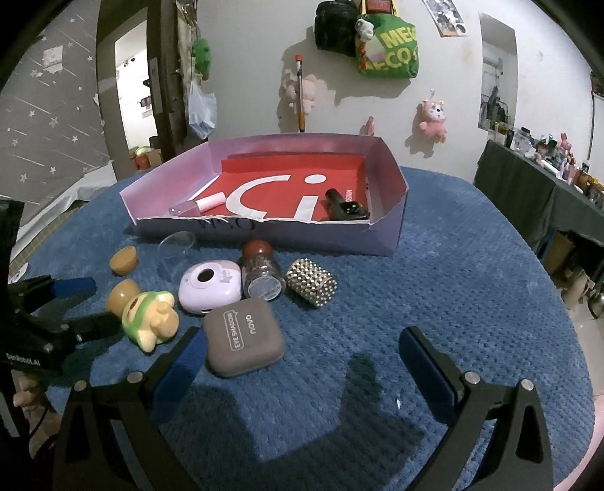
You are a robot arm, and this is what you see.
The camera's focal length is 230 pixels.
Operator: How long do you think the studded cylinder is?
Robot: Roughly 3.7 cm
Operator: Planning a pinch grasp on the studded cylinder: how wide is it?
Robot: Roughly 2.4 cm
